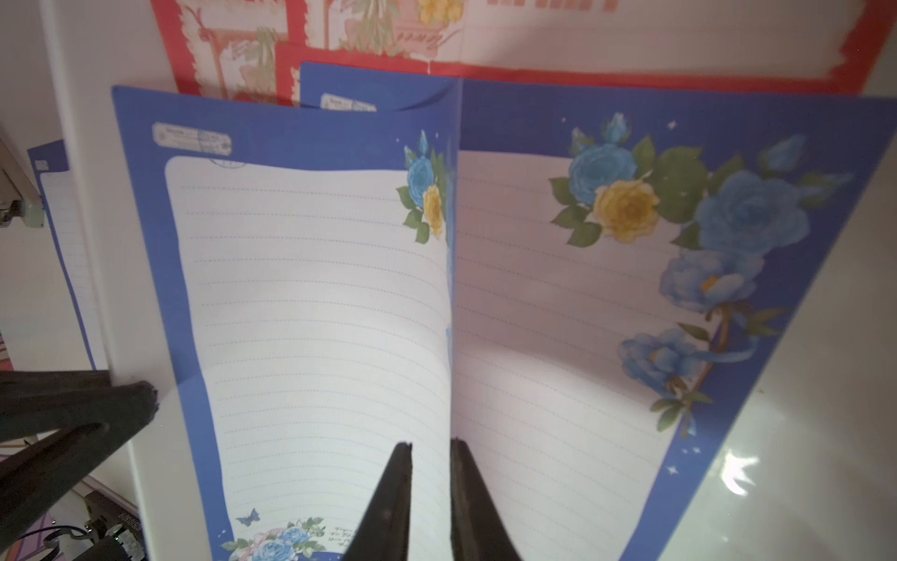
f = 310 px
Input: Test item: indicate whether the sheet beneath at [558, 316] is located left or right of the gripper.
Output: right
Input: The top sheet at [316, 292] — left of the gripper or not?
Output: yes
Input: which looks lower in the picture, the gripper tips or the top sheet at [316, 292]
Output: the gripper tips
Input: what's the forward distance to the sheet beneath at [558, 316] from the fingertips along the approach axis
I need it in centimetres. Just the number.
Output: 3.6
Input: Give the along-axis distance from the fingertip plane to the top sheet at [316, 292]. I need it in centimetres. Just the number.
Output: 6.3
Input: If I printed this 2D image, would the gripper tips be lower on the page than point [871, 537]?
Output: no
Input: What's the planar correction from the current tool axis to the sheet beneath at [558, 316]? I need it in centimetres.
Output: 4.5 to the right; 2.5 up
